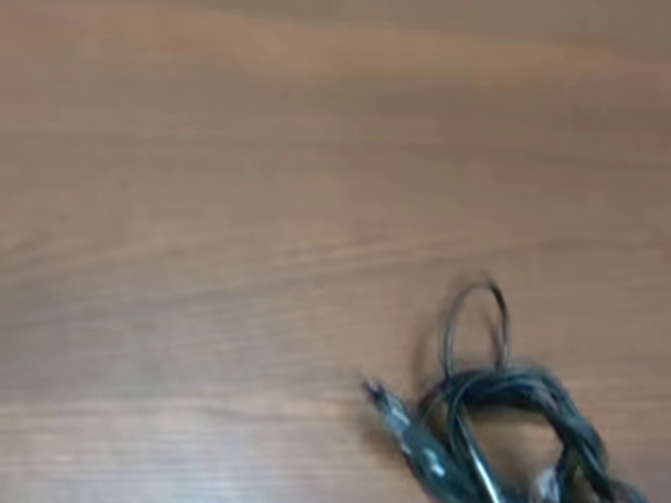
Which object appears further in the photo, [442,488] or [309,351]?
[309,351]

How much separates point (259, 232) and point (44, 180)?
0.151 m

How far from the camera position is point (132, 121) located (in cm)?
51.1

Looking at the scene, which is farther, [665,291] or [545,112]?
[545,112]

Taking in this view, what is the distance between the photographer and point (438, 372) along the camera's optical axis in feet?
1.576

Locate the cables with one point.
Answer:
(488, 418)

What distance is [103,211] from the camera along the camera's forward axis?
0.456 metres

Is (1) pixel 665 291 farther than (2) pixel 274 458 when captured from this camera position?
Yes

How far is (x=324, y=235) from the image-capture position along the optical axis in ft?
1.691

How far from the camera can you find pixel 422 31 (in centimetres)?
71.4

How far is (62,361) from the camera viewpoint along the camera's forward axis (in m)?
0.384

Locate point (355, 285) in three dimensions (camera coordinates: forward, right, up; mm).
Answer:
(498, 11, -23)

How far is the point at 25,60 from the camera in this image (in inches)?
20.07

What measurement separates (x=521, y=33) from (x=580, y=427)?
1.548 feet

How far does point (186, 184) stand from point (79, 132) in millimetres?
87

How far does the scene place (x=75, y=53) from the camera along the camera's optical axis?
531mm

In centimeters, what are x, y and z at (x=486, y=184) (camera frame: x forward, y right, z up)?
(61.2, 11.8, 5.4)

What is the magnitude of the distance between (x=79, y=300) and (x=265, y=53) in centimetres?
29.8
